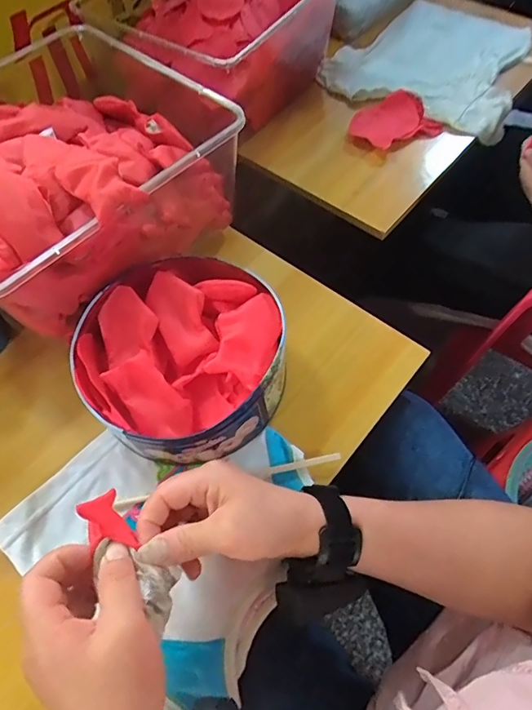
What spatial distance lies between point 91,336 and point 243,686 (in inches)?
12.81

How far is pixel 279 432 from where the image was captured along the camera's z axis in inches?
17.57

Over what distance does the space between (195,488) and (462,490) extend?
268 mm

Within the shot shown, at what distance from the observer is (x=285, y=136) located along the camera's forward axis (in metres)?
0.687

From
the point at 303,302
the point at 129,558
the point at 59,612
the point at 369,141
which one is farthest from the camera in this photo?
the point at 369,141

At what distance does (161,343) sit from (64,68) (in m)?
0.559

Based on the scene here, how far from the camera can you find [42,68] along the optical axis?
696mm

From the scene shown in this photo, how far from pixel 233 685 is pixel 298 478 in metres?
0.164

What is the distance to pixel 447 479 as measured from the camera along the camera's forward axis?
444 mm

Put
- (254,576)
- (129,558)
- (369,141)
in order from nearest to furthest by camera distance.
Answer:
(129,558) → (254,576) → (369,141)

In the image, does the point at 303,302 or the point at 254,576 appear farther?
the point at 303,302

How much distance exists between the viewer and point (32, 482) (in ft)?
1.440

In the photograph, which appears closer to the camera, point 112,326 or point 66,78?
point 112,326

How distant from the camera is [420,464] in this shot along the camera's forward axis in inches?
17.79

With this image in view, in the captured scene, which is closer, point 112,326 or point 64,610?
point 64,610

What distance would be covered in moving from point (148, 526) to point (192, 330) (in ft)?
0.593

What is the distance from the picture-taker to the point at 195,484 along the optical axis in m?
0.331

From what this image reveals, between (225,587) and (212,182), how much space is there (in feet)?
1.330

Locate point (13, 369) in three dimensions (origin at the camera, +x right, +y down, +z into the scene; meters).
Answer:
(-0.269, 0.015, 0.482)

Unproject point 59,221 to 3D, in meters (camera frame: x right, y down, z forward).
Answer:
(-0.184, -0.118, 0.402)

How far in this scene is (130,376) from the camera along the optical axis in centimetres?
40.4

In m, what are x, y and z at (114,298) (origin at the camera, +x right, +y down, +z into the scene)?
(-0.148, -0.055, 0.443)

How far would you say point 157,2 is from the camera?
0.708 metres
